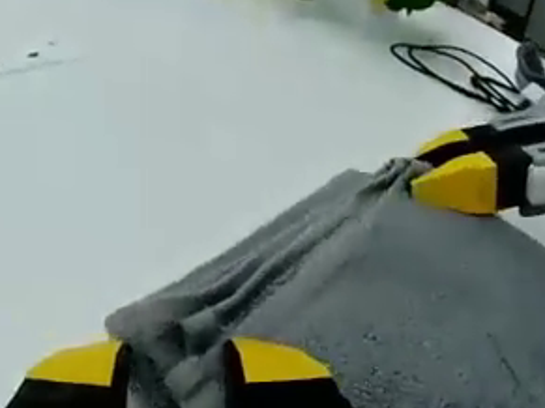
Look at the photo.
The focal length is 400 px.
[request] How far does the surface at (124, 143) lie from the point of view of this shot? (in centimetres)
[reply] The surface at (124, 143) sits about 23.5 cm away.
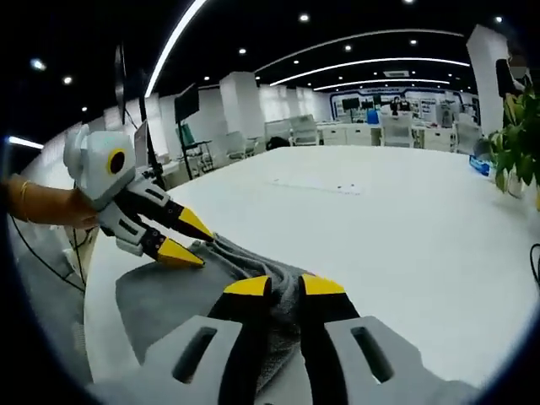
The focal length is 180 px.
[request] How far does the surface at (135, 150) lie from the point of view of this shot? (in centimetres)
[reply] The surface at (135, 150) sits about 79.8 cm away.
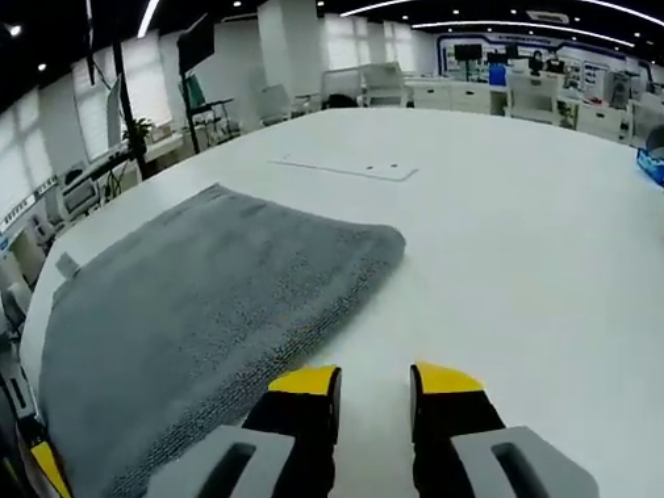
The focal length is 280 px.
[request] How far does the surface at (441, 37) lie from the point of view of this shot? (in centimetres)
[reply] The surface at (441, 37) sits about 523.1 cm away.
